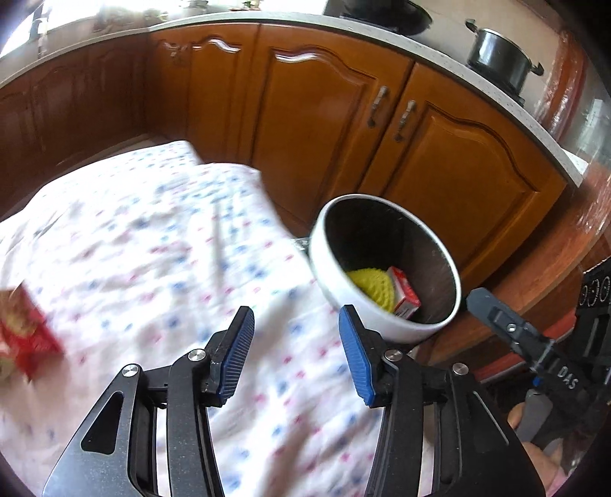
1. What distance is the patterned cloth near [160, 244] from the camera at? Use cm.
21.1 cm
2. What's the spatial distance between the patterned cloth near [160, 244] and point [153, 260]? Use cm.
2.0 cm
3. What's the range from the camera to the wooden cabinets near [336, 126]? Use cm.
53.6 cm
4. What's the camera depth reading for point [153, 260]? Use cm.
19.8 cm
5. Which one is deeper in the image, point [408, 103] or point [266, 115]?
Point [266, 115]
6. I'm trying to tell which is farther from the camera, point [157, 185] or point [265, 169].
Point [265, 169]
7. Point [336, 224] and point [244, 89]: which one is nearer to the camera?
Point [336, 224]
